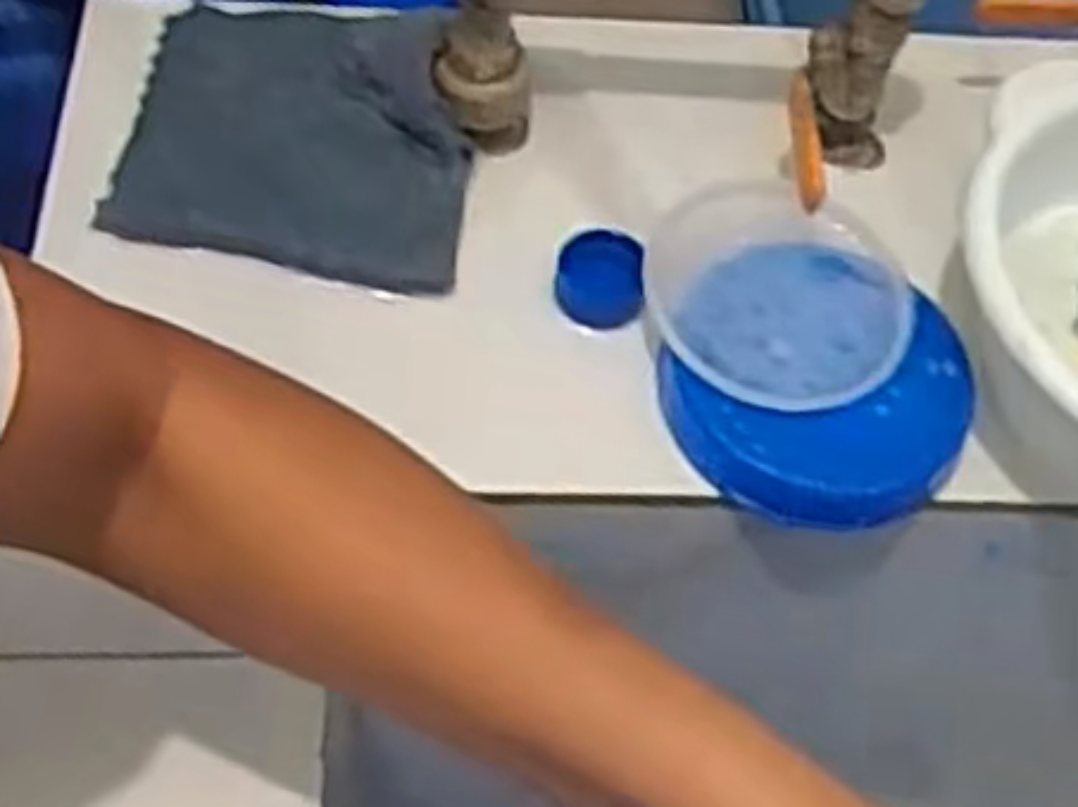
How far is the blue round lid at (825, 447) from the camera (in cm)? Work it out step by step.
Edge pixels: (660, 409), (974, 409)
Real span: about 12.5 cm
Span in the image = 974 - 660 = 314 px
Focal length: about 1530 px
Distance = focal length * real span / span in the image = 1530 * 12.5 / 314 = 60.9 cm
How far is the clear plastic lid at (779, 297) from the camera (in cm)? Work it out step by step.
Edge pixels: (644, 297), (913, 297)
Real span: about 10.9 cm
Span in the image = 913 - 644 = 269 px
Distance = focal length * real span / span in the image = 1530 * 10.9 / 269 = 62.0 cm
